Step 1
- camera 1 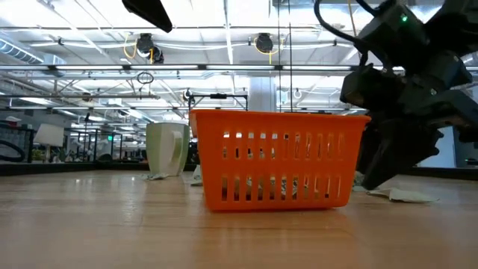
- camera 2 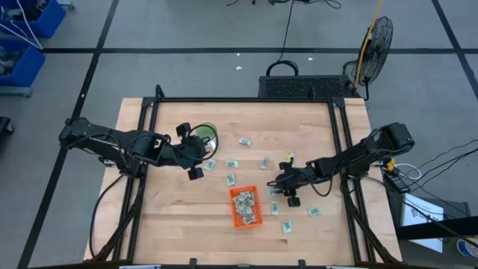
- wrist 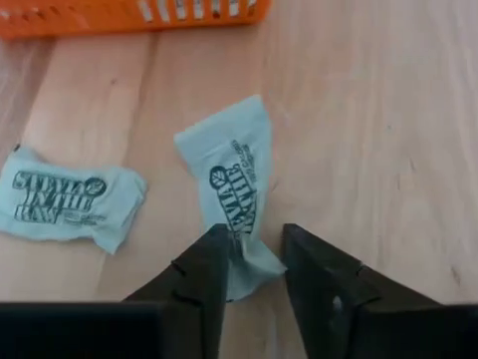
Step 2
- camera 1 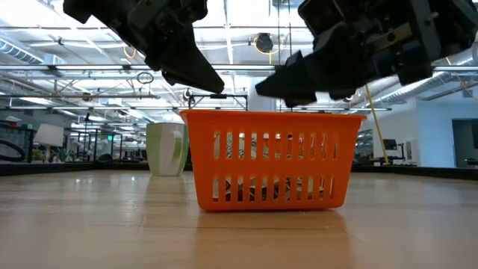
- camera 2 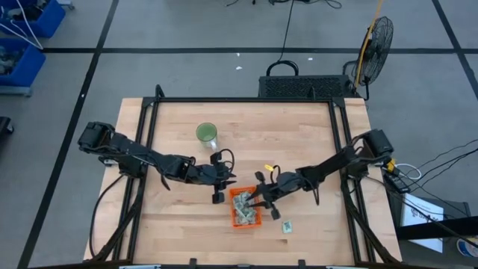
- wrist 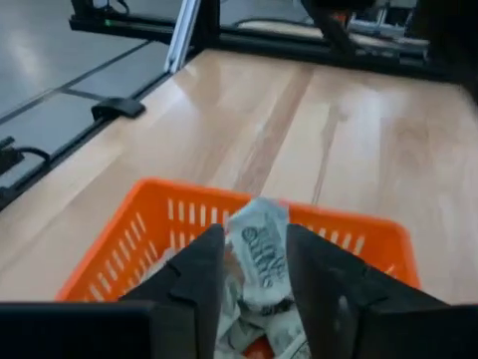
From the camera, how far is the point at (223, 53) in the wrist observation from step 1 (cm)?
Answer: Around 13.1 cm.
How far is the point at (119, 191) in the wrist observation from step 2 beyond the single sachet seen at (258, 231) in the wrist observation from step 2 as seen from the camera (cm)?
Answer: Around 10.4 cm deeper.
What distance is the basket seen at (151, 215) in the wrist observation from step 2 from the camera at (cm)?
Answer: I'd estimate 19.7 cm.
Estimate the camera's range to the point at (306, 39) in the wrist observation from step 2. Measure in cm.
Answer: Its depth is about 51.2 cm.
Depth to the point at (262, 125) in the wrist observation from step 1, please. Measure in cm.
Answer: It's about 11.9 cm away.
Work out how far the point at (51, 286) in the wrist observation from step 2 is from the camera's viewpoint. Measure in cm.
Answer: That's 19.7 cm.
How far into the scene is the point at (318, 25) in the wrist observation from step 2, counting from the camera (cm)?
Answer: 47.2 cm from the camera.
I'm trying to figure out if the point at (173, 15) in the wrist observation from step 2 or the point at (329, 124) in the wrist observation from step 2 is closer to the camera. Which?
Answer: The point at (329, 124) in the wrist observation from step 2.
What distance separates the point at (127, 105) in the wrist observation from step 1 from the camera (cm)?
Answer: I'd estimate 12.5 cm.
